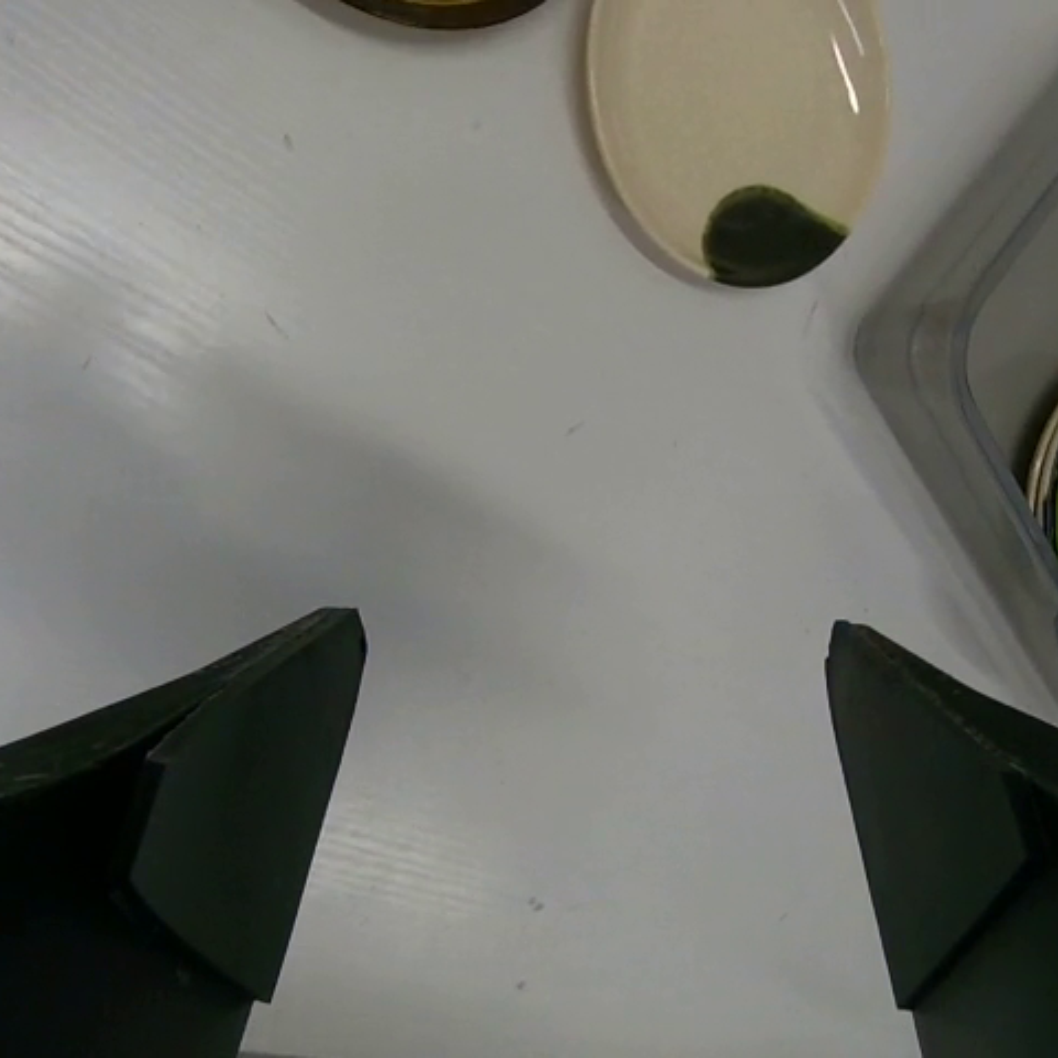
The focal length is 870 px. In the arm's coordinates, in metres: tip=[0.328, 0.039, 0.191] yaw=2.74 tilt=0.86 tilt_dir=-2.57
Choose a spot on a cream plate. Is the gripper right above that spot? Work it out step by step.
Cream plate: at (739, 111)
Where the gripper would land: (322, 494)
Gap right in the image ~ 0.170 m
Gap up in the image ~ 0.145 m
Image right, in the arm's axes = (cos(yaw), sin(yaw)) = (cos(2.74), sin(2.74)) = (-0.920, 0.391)
Image up, in the arm's axes = (-sin(yaw), cos(yaw)) = (-0.391, -0.920)
Move = gap right * image right + gap up * image up = 0.170 * (-0.920, 0.391) + 0.145 * (-0.391, -0.920) = (-0.213, -0.067) m
Goal = tip + move = (0.328, 0.039) + (-0.213, -0.067) = (0.115, -0.028) m
Length of the move = sqrt((-0.213)**2 + (-0.067)**2) = 0.223 m
Lined up (within 0.02 m)? 0.223 >= 0.02, so no
